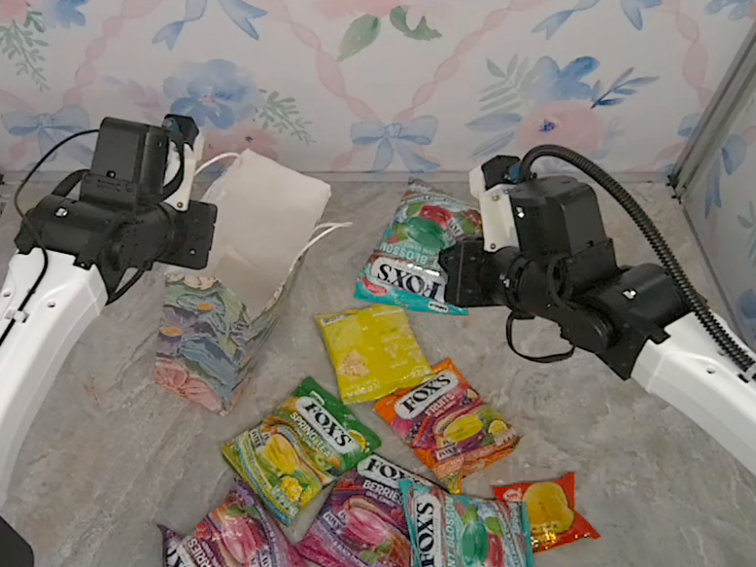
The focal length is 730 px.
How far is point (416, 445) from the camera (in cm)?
91.0
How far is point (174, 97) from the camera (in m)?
1.15
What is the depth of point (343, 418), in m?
0.94
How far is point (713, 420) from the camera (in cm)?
50.6
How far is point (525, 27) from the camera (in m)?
1.05
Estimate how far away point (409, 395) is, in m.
0.96
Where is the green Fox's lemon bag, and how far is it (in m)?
(288, 462), 0.883 m
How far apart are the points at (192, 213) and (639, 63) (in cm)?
77.4
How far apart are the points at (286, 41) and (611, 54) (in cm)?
49.3
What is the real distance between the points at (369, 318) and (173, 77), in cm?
47.8
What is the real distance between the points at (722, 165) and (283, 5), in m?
0.75
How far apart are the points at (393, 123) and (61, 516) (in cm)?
76.2
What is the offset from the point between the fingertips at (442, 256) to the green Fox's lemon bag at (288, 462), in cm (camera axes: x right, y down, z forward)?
-17.2, 25.1, 7.9
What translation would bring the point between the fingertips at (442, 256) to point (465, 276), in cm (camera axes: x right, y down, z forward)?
0.1, 1.9, -10.6
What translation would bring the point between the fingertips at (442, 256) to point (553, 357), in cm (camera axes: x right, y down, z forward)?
7.5, 9.3, -13.3
